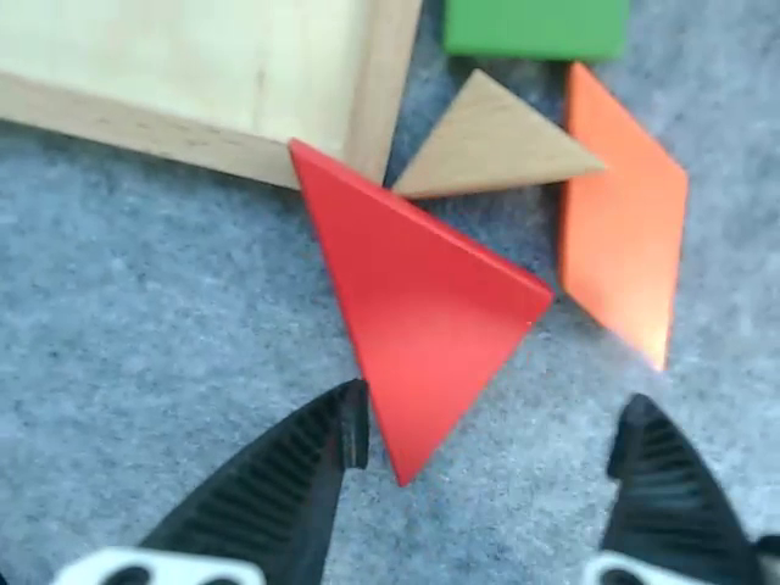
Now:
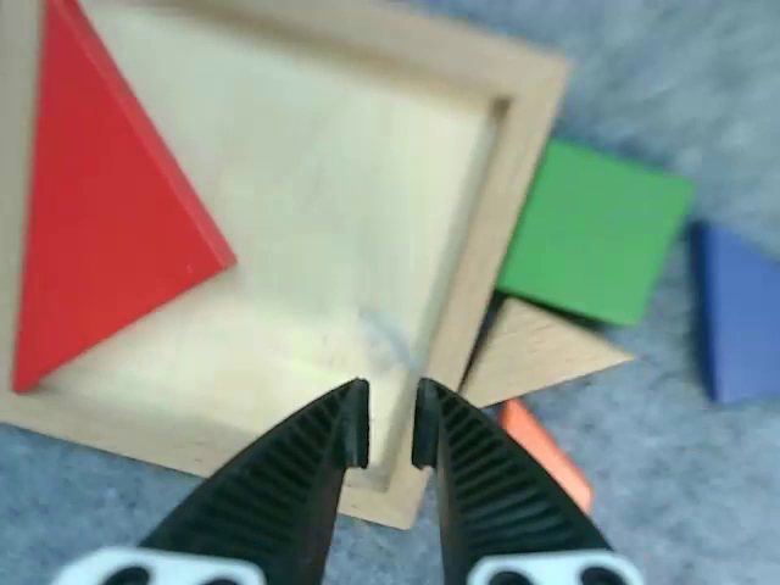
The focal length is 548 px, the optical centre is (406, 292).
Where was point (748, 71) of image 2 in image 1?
out of view
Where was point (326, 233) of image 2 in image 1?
out of view
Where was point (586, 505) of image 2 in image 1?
[665, 208]
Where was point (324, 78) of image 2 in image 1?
out of view
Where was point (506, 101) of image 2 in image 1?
out of view
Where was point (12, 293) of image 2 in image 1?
out of view
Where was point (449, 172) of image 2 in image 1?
out of view
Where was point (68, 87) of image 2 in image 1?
out of view
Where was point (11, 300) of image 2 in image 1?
out of view
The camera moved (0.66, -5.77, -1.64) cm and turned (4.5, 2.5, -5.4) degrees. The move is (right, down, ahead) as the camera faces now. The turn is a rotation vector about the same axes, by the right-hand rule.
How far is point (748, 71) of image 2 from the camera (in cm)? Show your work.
Match in image 1: out of view, so can't triangulate
Depth by eye ≈ 11.7 cm
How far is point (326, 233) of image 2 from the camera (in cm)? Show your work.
Match in image 1: out of view, so can't triangulate
Depth by eye ≈ 12.8 cm
